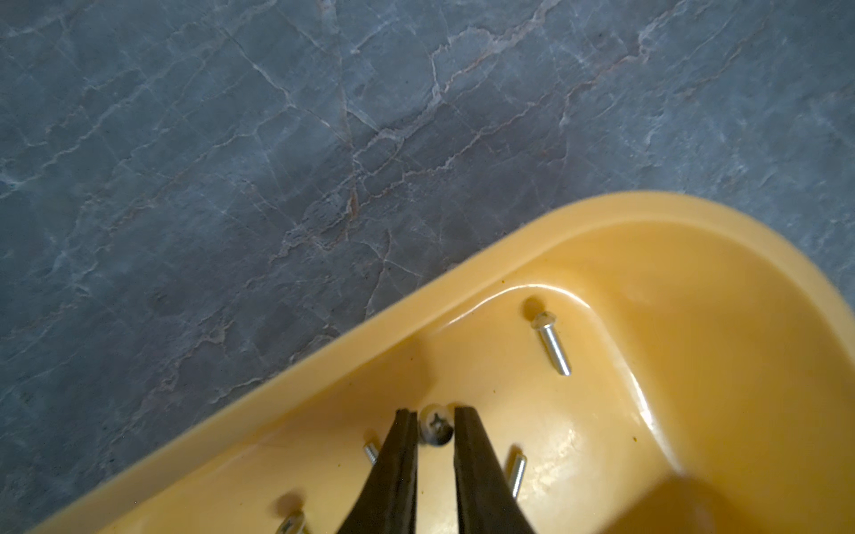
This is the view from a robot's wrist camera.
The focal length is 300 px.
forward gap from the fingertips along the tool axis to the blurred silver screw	1.0 cm
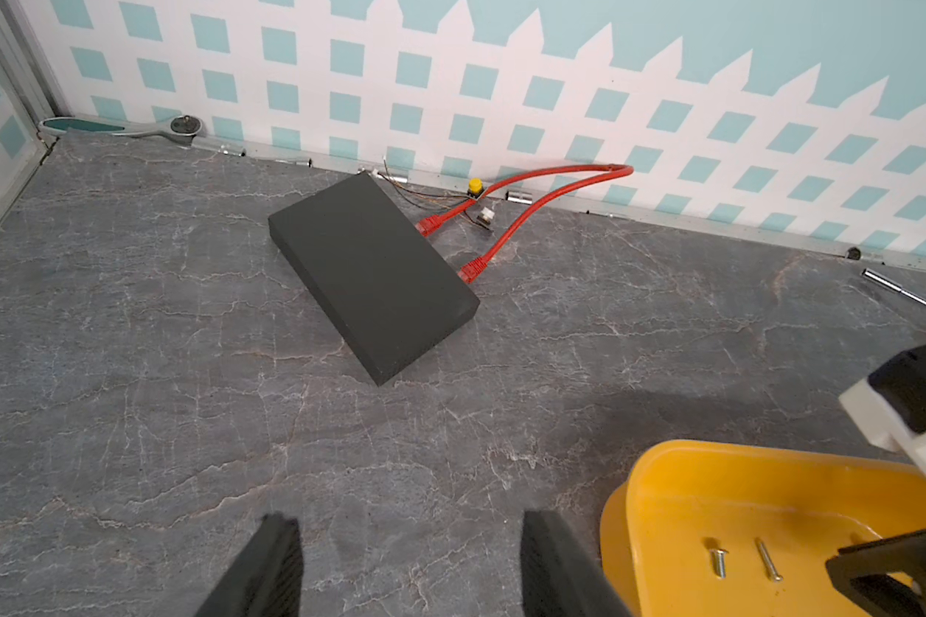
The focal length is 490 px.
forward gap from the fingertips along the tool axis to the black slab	28.1 cm
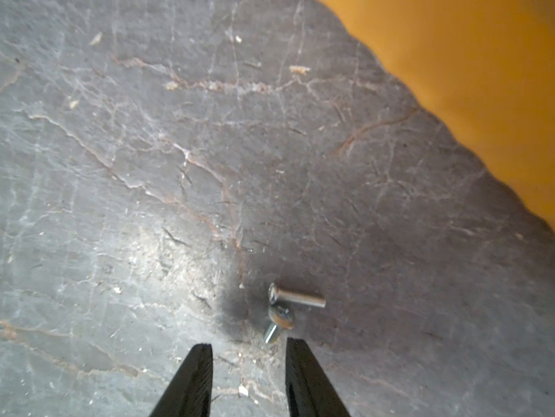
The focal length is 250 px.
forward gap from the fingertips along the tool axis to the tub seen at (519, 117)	2.7 cm
